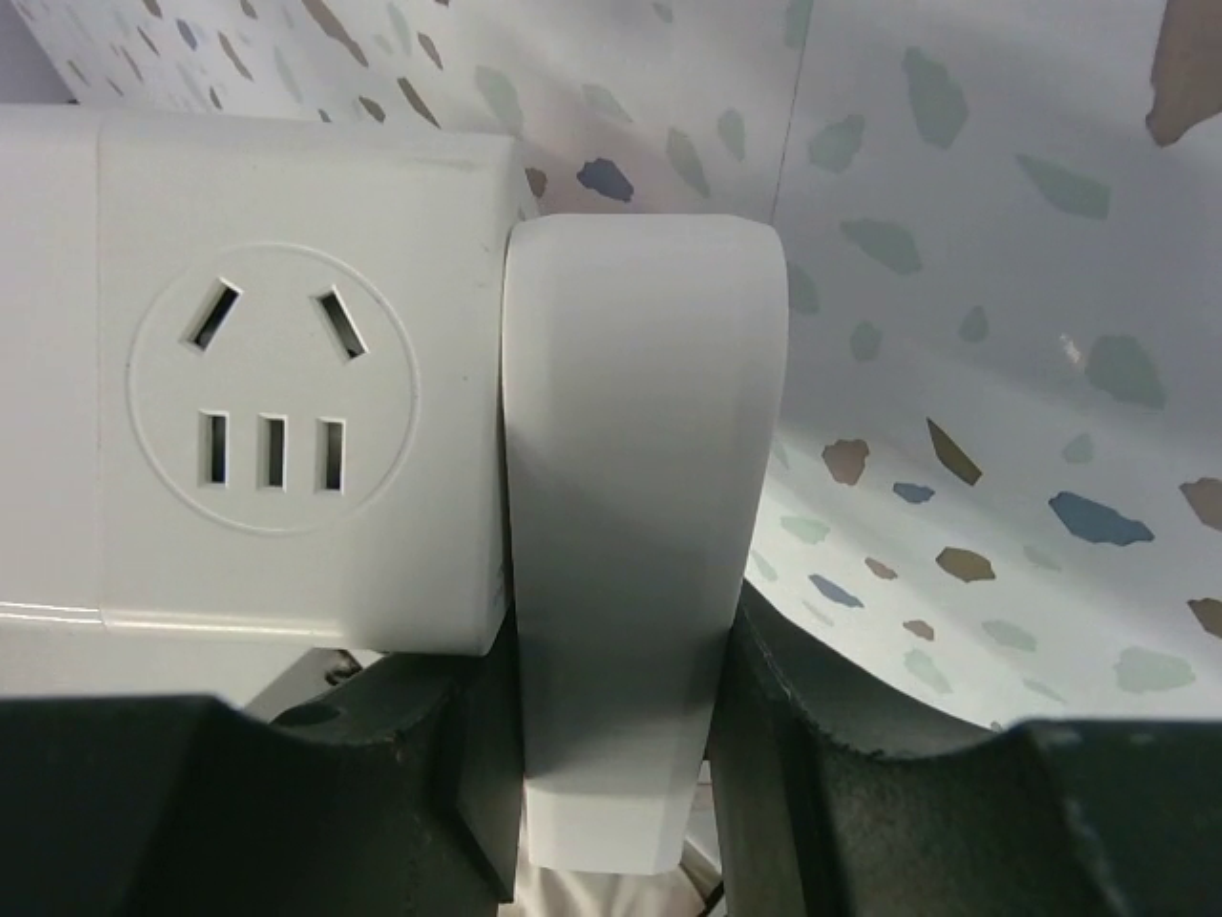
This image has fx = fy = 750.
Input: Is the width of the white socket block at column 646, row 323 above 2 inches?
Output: no
